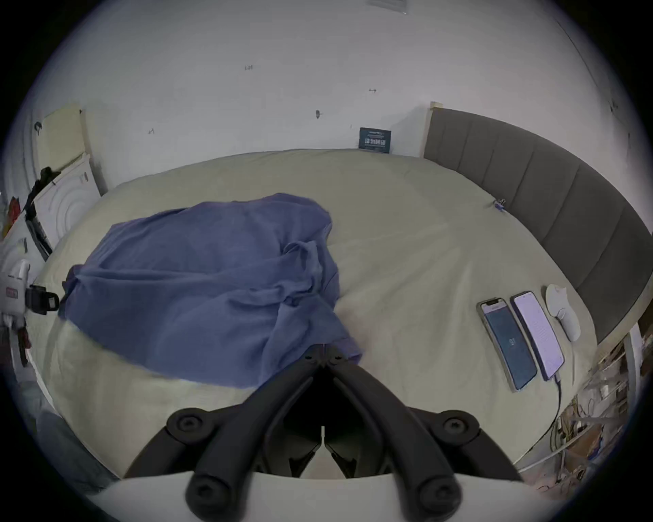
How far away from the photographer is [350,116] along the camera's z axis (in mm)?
788

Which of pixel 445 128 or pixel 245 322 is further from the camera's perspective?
pixel 445 128

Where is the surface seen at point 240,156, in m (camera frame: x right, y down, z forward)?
(-0.400, -0.489, 0.762)

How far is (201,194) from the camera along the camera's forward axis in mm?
437

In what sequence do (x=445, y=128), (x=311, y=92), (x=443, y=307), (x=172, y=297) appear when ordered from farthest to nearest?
(x=311, y=92) → (x=445, y=128) → (x=443, y=307) → (x=172, y=297)

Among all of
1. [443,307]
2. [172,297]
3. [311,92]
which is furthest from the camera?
[311,92]

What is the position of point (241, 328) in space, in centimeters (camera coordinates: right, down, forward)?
(-8.7, 6.9, 17.9)

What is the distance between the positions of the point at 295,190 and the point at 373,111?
0.750 metres

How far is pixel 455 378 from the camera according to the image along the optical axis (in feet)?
0.510

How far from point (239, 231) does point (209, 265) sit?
70 millimetres

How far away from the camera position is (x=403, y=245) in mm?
300

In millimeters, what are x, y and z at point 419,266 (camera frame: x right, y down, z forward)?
(140, 7, 269)

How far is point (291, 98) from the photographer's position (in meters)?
0.697

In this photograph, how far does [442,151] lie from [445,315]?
833 mm

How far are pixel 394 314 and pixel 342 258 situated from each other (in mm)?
108

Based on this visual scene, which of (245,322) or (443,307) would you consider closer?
(245,322)

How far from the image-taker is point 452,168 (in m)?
0.646

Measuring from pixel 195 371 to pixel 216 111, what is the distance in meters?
1.090

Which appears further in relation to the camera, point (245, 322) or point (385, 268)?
point (385, 268)

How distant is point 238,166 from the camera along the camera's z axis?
0.630 m

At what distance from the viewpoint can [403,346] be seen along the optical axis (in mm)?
187

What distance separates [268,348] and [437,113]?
1.122 m

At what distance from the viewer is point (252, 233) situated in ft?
0.877
